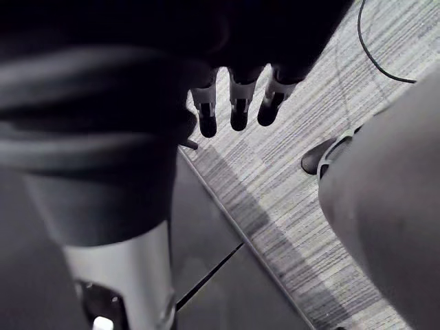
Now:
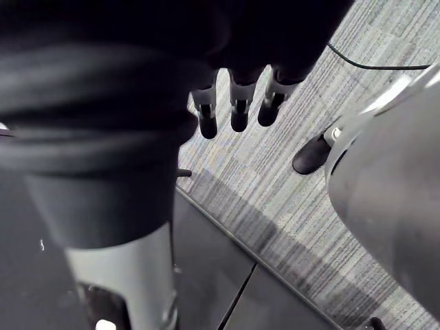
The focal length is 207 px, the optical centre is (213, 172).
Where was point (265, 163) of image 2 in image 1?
[273, 154]
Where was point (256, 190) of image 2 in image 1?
[257, 178]
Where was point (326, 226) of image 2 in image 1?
[318, 229]
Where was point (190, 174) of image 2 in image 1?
[196, 148]
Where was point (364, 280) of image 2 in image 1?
[340, 289]
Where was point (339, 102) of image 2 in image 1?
[366, 109]
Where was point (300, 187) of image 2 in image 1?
[302, 185]
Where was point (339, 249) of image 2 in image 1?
[325, 254]
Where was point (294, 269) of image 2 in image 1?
[275, 263]
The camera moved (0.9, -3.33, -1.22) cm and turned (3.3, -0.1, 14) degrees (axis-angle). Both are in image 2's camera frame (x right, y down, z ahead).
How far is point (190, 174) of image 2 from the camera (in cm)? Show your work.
In image 1: (196, 148)
Lens distortion: small
Corrected for the turn = (196, 148) rotated by (-3.3, 0.1, -14) degrees = (193, 165)
Disparity in y = 165 − 174 = -9 px, too small to triangulate
Depth ≈ 72.5 cm
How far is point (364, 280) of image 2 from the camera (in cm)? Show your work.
In image 1: (340, 289)
Lens distortion: small
Corrected for the turn = (340, 289) rotated by (-3.3, 0.1, -14) degrees = (371, 269)
Disparity in y = 269 − 280 = -11 px
Pixels from centre = 269 − 172 = 97 px
Depth = (focal length × move down − pixels from centre × move ahead) / disparity = (207 × (-3.33) − 97 × (-1.22)) / (-11) = (-689.31 − (-118.34)) / (-11) = -570.97 / (-11) = 51.9 cm
